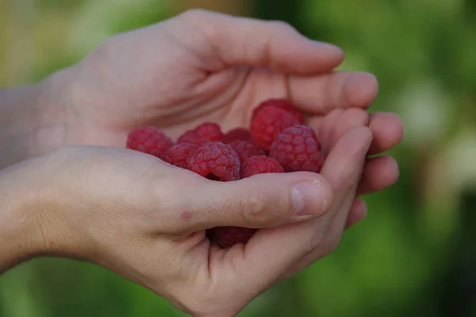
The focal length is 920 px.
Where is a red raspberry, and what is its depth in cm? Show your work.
Location: (297, 149)
Edges: (274, 140), (323, 160)
Size in pixels = √((323 - 274)² + (160 - 140)²) = 53 px
Physical size ≈ 2.1 cm
Distance from the camera = focal length · physical size / size in pixels = 920 · 2.1 / 53 = 36.5 cm
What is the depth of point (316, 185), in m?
0.319
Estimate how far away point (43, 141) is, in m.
0.434
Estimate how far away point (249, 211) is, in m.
0.316
